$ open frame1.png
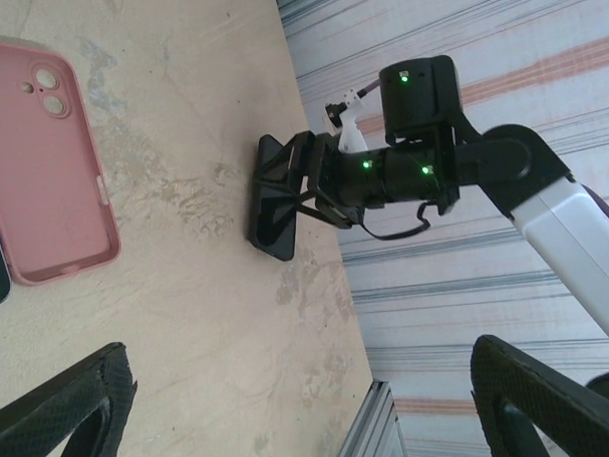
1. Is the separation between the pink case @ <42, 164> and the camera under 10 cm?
No.
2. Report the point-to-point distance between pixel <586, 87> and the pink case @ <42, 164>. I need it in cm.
64.4 cm.
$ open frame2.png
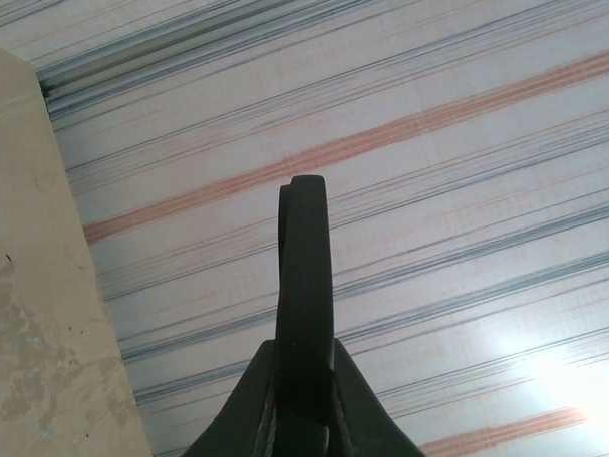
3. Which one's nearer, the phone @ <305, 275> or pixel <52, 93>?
The phone @ <305, 275>.
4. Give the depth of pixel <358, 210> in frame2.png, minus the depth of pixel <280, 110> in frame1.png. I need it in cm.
9.2 cm.
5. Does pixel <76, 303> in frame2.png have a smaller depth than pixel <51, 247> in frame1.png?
No.
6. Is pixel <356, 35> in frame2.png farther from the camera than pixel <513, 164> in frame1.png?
Yes.
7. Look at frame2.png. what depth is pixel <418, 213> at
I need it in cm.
64.8 cm.
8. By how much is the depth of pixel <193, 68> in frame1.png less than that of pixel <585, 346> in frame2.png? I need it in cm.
23.9 cm.
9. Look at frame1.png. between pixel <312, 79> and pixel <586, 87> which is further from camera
Pixel <312, 79>.
